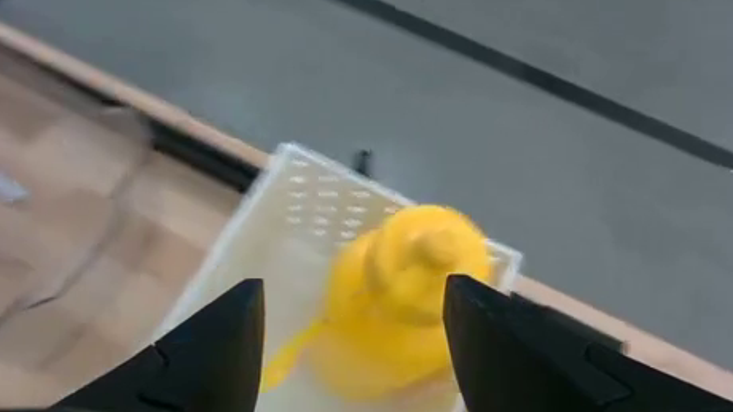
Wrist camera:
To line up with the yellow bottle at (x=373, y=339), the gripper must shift right.
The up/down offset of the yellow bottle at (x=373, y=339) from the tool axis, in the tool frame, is 3.1 in down.
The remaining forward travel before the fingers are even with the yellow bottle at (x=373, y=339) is 4.2 in.
